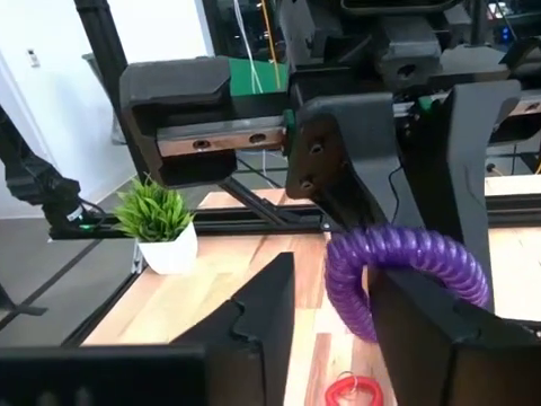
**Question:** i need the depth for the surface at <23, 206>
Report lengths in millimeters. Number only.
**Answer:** 3395

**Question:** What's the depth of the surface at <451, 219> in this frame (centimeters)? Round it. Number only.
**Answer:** 12

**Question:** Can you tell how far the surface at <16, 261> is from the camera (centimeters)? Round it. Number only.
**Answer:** 279

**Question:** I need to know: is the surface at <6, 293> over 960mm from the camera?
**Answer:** Yes.

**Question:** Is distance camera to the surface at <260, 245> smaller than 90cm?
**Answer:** Yes.

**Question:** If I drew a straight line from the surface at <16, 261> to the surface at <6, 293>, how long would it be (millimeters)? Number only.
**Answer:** 652

